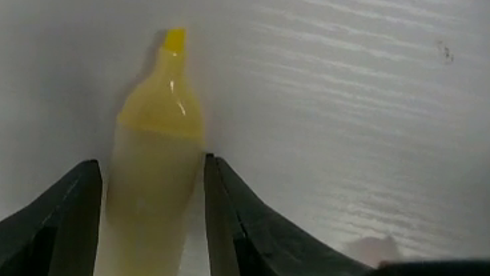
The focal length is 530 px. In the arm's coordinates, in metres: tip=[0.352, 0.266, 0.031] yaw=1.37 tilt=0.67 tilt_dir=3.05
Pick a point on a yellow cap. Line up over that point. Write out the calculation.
Yellow cap: at (175, 39)
Where the gripper would land: (152, 169)
Error right in the image ≈ 0.007 m
Error up in the image ≈ 0.036 m
Image right, in the arm's axes = (cos(yaw), sin(yaw)) = (cos(1.37), sin(1.37)) = (0.199, 0.980)
Image up, in the arm's axes = (-sin(yaw), cos(yaw)) = (-0.980, 0.199)
Move = error right · image right + error up · image up = 0.007 · (0.199, 0.980) + 0.036 · (-0.980, 0.199) = (-0.034, 0.014) m
New position = tip + move = (0.352, 0.266) + (-0.034, 0.014) = (0.318, 0.280) m
Length of the move = √((-0.034)² + 0.014²) = 0.037 m
Lined up before the move (within 0.02 m)? 0.037 ≥ 0.02, so no
